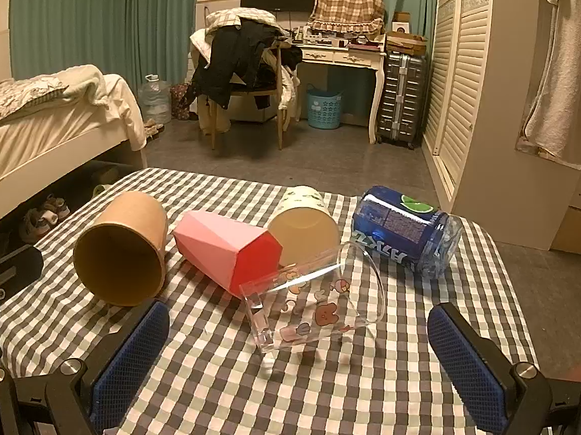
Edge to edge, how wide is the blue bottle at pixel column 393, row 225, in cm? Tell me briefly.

About 6.6 centimetres, judging by the image.

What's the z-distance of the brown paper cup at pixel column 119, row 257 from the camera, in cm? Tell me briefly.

Roughly 27.9 centimetres from the viewpoint.

